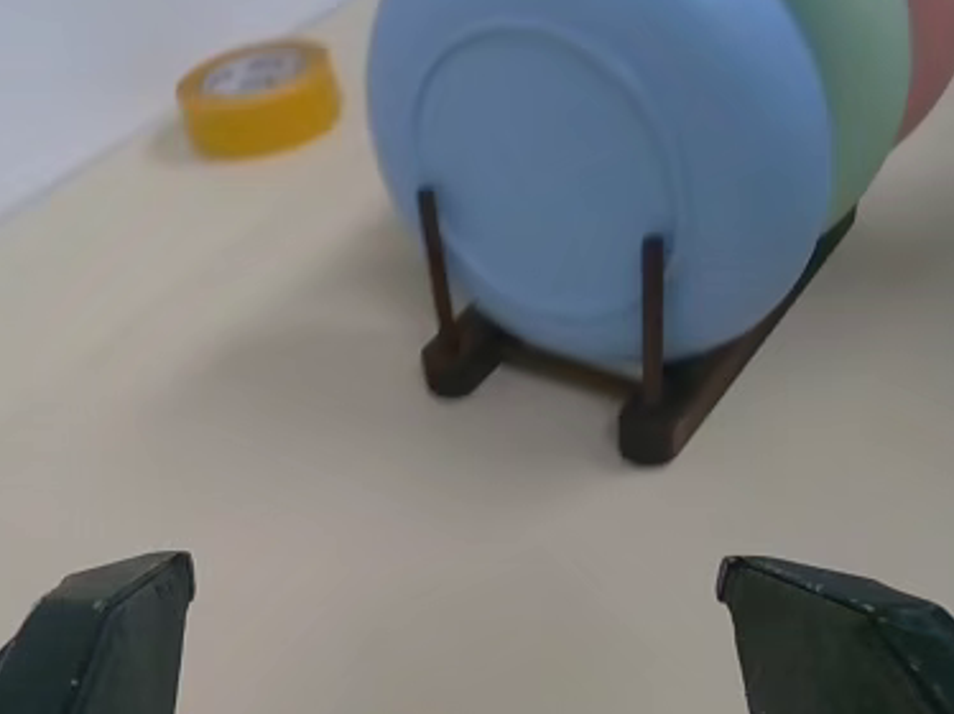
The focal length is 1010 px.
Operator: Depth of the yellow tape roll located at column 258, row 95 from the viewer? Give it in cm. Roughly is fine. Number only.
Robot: 60
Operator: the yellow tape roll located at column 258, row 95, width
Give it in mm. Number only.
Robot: 98
